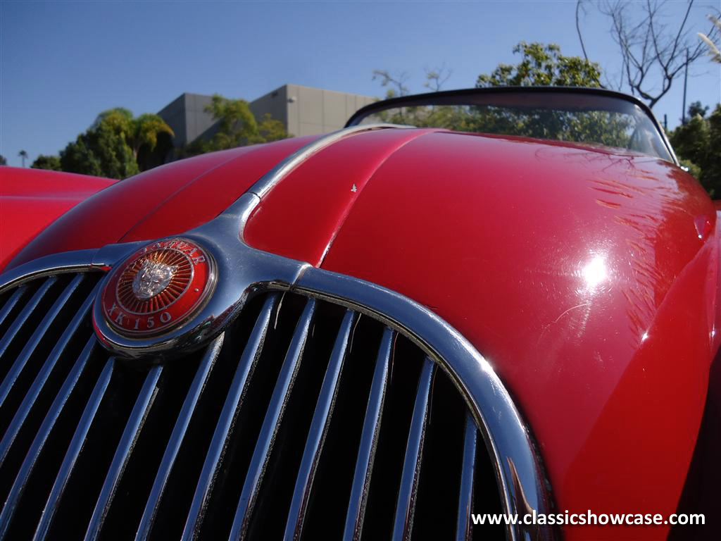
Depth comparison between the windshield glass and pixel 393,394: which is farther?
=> The windshield glass.
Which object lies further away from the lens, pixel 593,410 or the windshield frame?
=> The windshield frame.
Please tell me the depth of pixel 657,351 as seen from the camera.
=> 4.6 feet.
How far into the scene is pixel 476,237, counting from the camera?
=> 4.9 feet.
